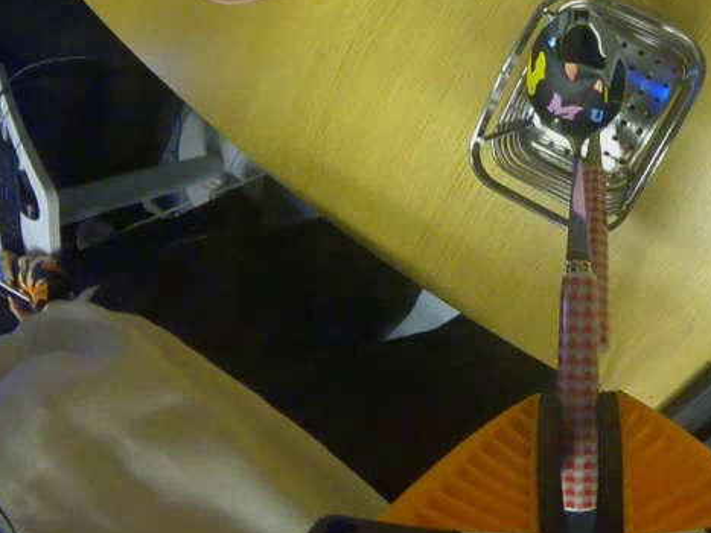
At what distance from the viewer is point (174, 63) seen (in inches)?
17.01

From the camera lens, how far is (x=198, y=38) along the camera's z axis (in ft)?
1.329

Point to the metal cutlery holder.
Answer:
(667, 46)

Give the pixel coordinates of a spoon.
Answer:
[577,309]

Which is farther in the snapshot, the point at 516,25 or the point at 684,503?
the point at 516,25

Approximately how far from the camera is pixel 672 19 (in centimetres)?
20.0

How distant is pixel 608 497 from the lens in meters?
0.082

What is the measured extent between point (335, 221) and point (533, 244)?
0.503ft

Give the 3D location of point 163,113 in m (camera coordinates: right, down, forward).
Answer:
(-0.684, -0.510, 1.504)

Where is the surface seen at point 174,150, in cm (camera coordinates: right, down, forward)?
(-65.9, -40.4, 160.8)

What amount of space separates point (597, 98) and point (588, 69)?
0.041ft

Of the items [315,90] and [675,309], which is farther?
[315,90]

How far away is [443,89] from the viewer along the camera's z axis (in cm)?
29.5

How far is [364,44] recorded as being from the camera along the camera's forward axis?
316 millimetres

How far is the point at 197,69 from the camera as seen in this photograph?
416 millimetres

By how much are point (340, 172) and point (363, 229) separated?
0.049m

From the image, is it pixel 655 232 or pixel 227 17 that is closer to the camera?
pixel 655 232

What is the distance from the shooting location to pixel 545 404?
0.127 m

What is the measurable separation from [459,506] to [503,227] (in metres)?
0.243
